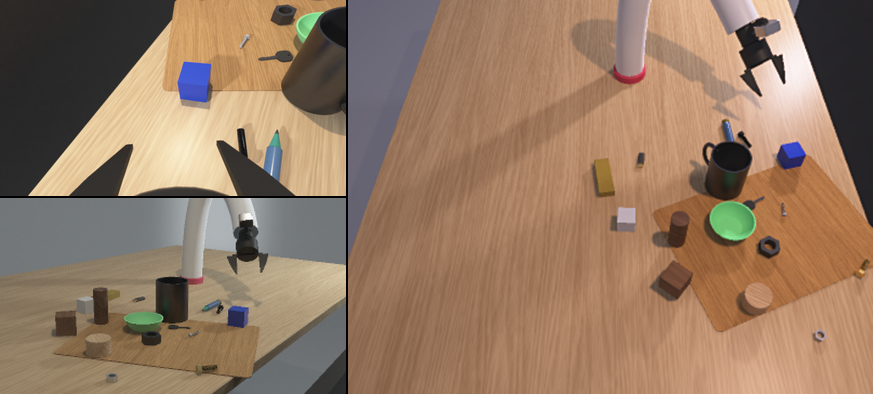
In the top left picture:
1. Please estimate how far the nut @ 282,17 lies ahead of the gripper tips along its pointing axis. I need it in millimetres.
Around 259 millimetres to go.
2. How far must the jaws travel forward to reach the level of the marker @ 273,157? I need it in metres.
Roughly 0.057 metres ahead of the tips.
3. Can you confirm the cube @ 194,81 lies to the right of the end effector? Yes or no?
Yes.
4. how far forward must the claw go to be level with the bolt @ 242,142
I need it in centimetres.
Around 8.1 centimetres to go.
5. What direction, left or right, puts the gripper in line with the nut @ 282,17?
I'd say right.
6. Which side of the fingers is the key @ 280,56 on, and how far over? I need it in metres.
Just about 0.188 metres to the right.
